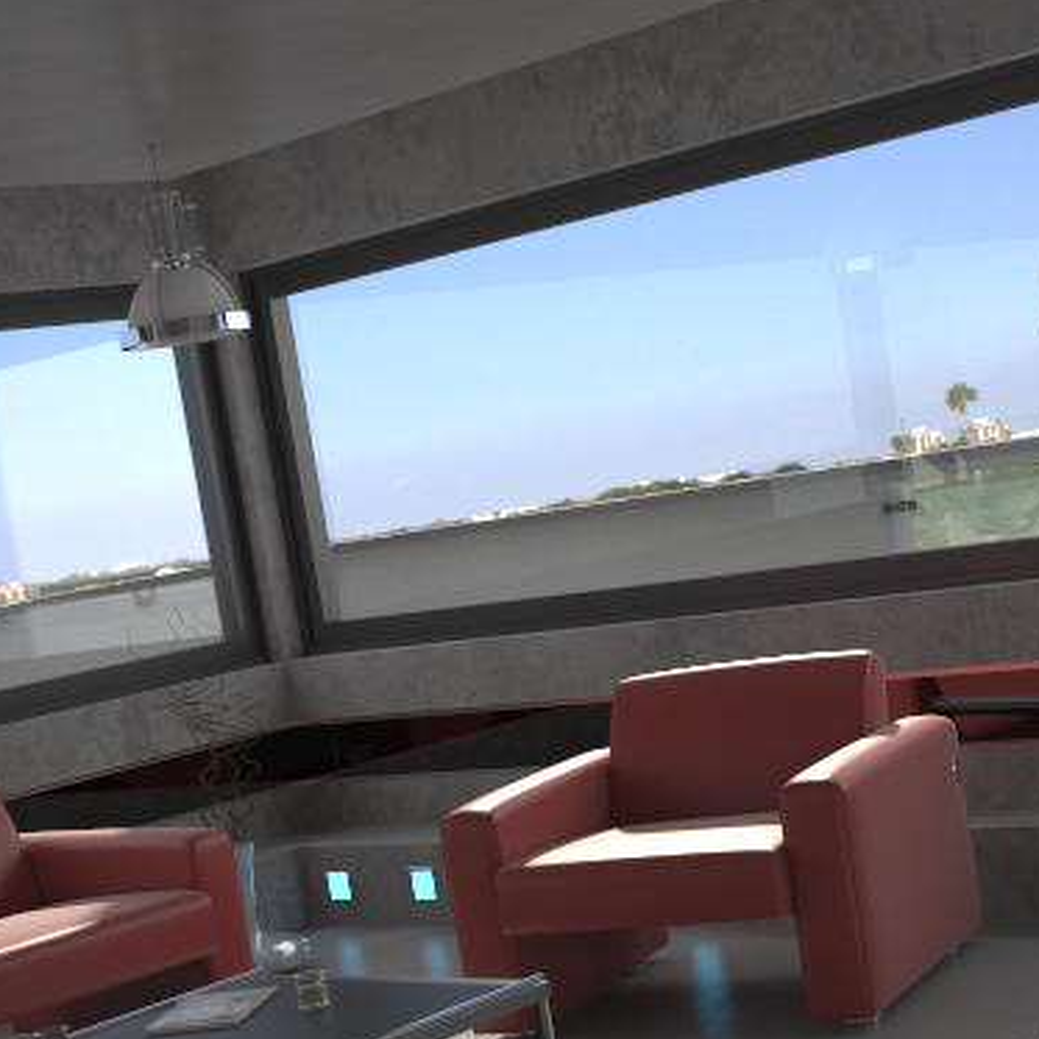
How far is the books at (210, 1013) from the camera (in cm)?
579.5
